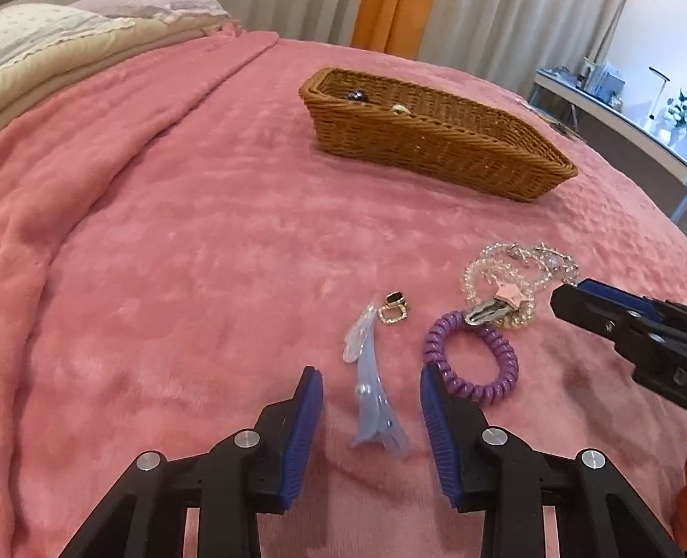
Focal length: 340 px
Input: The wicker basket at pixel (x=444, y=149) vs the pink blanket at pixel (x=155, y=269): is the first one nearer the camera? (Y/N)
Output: N
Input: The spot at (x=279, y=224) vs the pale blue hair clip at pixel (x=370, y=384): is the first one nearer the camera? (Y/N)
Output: N
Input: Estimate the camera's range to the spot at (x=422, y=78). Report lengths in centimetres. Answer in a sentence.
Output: From where the picture was taken, the spot at (x=422, y=78) is about 82.8 cm away.
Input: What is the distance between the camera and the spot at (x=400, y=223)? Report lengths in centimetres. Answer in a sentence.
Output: The depth of the spot at (x=400, y=223) is 23.7 cm.
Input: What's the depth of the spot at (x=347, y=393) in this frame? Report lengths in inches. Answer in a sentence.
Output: From the lens, the spot at (x=347, y=393) is about 5.3 in away.
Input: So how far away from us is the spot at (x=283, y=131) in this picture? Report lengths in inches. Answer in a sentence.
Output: Measured from the camera, the spot at (x=283, y=131) is 13.1 in away.
